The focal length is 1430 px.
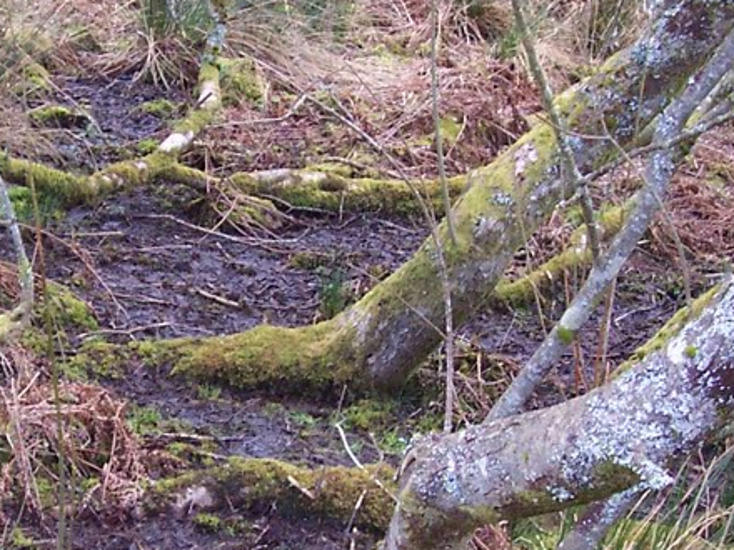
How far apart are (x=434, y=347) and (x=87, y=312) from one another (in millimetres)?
1086

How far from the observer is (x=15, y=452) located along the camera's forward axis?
11.2 ft

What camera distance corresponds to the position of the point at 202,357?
4223mm

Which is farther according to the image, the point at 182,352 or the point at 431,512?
the point at 182,352

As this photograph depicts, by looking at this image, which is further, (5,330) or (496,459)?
(5,330)

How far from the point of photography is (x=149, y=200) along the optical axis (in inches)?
214

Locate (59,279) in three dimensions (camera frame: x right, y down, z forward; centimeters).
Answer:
(-102, 1, 469)

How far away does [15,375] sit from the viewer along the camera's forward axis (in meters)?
3.82

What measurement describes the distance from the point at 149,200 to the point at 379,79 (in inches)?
68.7

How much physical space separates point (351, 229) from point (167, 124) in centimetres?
110

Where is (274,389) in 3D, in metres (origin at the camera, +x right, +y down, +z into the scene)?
(-0.28, 0.34, 4.25)

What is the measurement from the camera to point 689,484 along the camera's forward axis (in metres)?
3.68

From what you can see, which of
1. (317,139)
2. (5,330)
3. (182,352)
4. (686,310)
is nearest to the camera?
(686,310)

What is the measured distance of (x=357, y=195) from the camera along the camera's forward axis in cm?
567

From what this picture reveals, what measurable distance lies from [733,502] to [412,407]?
1.04m

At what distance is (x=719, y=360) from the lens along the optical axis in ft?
5.77

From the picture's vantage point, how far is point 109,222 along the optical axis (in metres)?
5.24

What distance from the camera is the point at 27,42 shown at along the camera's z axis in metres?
6.27

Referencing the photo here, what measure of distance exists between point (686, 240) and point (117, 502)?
3.05 meters

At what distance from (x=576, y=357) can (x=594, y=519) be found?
1.69 meters

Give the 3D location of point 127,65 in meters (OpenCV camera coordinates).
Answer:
(-1.12, -0.98, 6.72)

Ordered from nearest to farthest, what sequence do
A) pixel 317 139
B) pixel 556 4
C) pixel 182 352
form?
pixel 182 352, pixel 317 139, pixel 556 4
